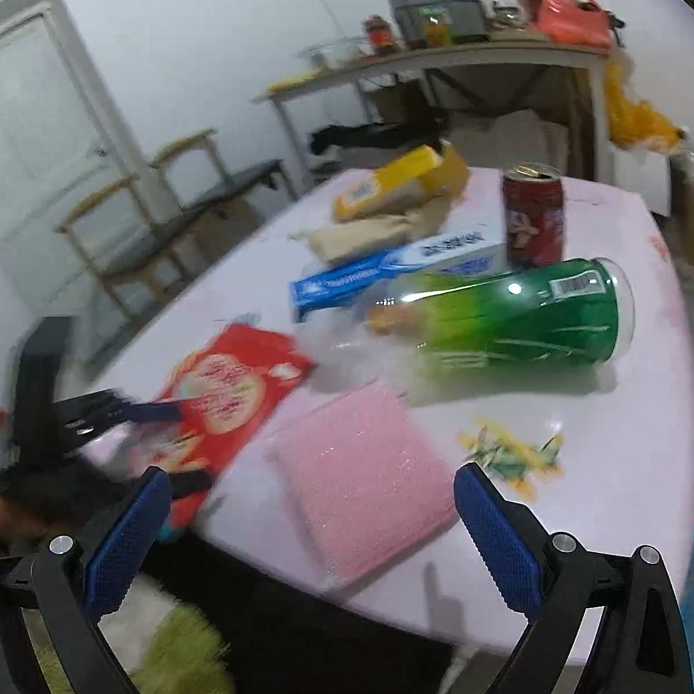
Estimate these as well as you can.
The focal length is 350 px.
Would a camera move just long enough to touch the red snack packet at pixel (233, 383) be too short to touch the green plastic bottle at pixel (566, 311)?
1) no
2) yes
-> 1) no
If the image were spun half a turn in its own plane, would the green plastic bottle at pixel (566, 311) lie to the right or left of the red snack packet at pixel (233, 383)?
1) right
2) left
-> 2) left
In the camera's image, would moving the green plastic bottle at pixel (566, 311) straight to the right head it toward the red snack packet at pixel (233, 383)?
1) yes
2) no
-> 2) no
